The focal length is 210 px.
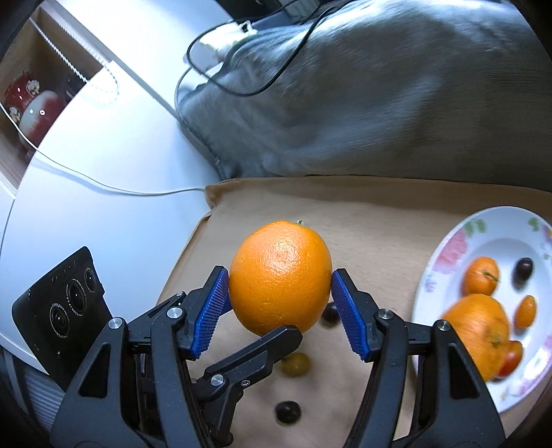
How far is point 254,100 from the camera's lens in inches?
8.43

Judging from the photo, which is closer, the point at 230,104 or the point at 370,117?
the point at 370,117

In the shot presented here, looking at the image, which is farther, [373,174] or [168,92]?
[168,92]

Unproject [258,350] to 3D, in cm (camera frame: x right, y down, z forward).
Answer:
(-0.9, 6.4, 8.7)

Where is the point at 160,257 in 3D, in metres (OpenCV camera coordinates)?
(-0.229, 0.078, 0.367)

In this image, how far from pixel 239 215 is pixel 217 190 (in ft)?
0.281

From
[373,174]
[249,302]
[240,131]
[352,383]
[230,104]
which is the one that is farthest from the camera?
[240,131]

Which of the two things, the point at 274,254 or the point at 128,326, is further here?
the point at 274,254

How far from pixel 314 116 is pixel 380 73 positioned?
8.4cm

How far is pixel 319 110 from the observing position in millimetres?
184

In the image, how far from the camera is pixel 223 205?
41.3 centimetres

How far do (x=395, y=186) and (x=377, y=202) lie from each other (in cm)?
2.9

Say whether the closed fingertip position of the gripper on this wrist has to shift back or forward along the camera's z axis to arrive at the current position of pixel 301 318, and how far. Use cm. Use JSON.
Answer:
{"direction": "back", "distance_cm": 2.7}

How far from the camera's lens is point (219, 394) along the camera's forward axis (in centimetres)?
6.8

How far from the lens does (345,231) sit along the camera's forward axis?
0.235m

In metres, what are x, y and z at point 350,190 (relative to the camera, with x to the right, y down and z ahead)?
(0.091, -0.034, 0.255)

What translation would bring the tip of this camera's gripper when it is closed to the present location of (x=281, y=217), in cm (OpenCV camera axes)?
(0.4, -3.7, 17.7)

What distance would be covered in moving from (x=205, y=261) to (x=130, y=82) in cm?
36.8

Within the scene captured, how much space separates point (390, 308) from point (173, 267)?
38.8cm

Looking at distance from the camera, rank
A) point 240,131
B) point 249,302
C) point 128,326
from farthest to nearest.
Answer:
1. point 240,131
2. point 249,302
3. point 128,326

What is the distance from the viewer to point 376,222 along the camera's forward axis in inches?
8.51

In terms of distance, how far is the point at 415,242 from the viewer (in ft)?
0.585

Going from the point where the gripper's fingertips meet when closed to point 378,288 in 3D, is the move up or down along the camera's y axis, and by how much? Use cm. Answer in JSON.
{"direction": "down", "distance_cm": 3.2}

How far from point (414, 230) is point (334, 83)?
161 mm

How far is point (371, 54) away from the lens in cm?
11.3

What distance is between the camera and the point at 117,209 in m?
0.295

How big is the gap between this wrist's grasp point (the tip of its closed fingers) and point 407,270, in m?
0.130
